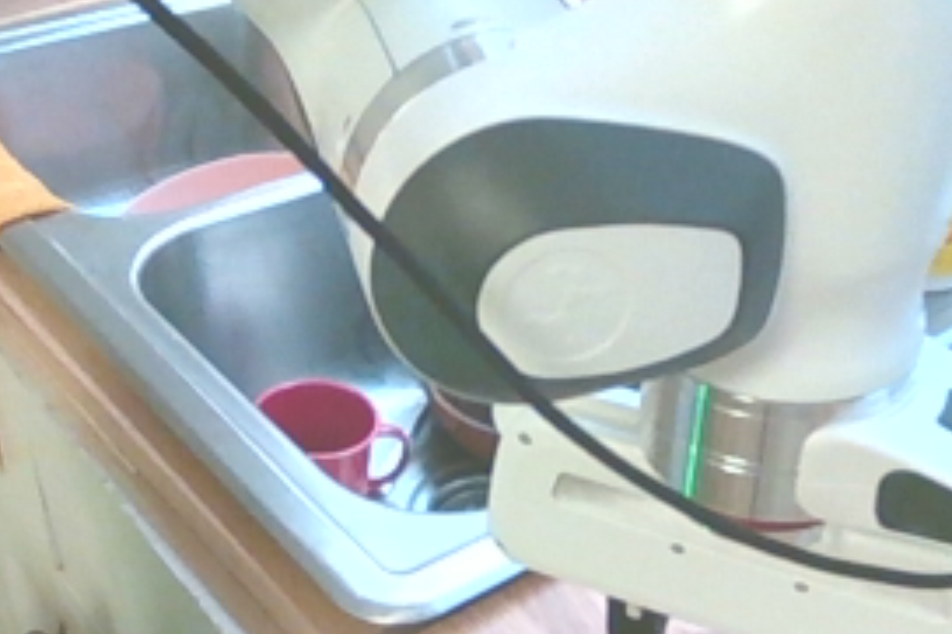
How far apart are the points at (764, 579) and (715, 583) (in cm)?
1.9
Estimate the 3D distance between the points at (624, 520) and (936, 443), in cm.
11.8
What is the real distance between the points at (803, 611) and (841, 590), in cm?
1.8
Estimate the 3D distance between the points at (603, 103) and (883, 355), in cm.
12.1
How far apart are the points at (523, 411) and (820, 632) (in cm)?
12.8
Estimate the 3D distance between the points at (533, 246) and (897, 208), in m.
0.105
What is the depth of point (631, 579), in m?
0.505
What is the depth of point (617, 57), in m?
0.348
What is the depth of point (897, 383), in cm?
41.3
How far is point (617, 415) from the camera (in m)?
0.481
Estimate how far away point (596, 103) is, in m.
0.345
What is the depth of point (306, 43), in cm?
43.2
